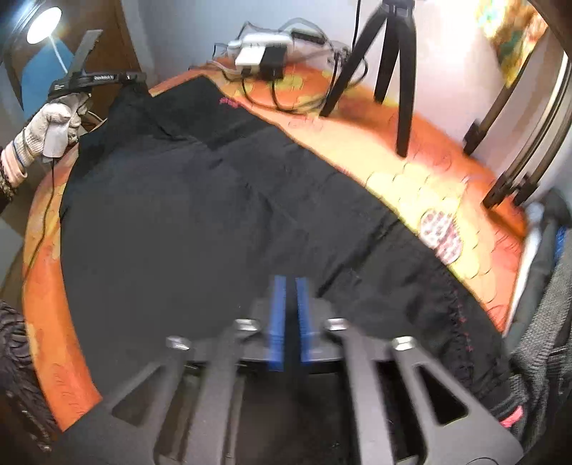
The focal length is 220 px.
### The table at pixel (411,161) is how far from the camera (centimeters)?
Maybe 20.6 centimeters.

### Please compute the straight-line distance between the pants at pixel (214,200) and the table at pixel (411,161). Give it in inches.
The distance is about 8.0 inches.

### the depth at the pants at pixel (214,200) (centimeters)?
Approximately 17.7 centimeters.

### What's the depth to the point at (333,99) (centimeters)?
I'd estimate 22.5 centimeters.

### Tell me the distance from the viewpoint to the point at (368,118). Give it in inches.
Approximately 9.7 inches.

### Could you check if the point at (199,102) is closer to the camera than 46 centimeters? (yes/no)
Yes.

